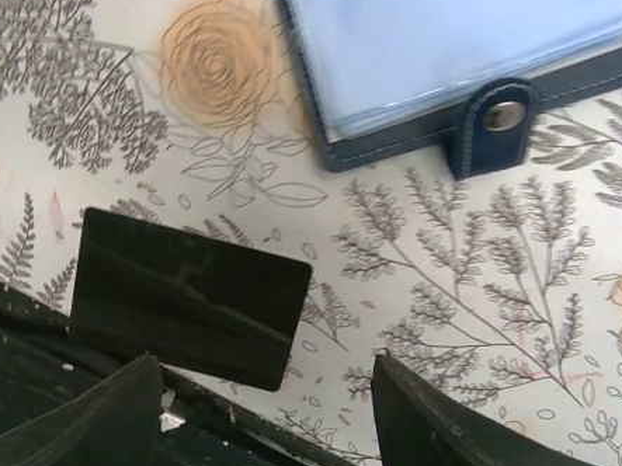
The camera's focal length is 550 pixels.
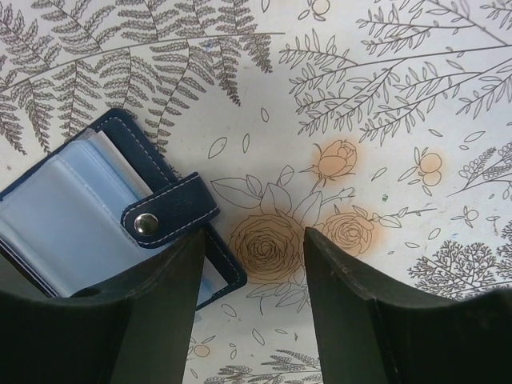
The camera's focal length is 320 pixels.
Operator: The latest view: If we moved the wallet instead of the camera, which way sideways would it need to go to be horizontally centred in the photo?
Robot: right
